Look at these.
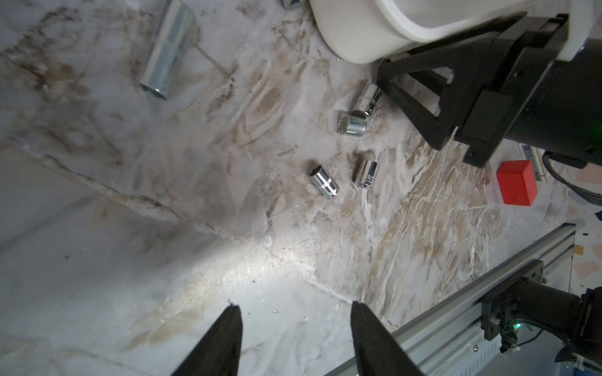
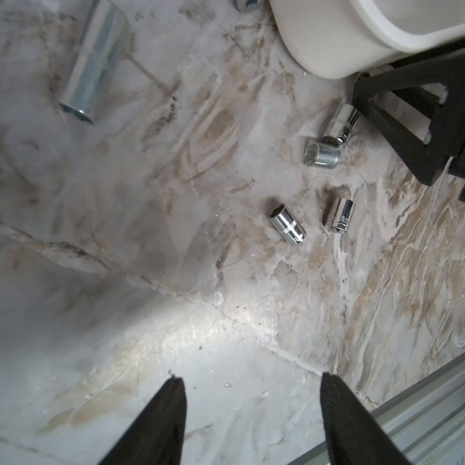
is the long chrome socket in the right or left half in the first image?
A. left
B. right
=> A
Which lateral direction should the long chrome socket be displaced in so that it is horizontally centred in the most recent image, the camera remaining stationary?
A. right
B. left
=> A
